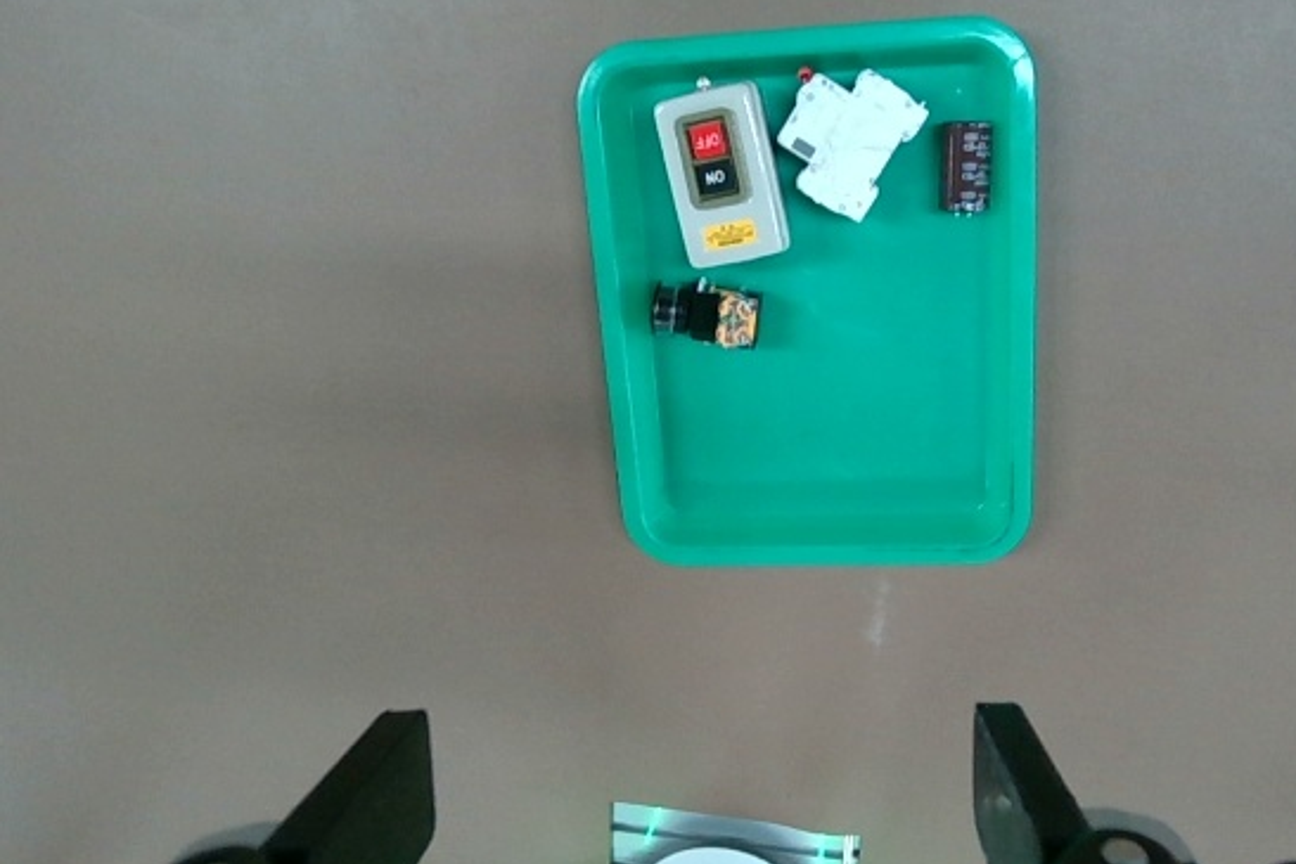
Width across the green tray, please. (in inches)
About 10.3 inches across.
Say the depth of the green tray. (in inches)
23.8 inches, roughly.
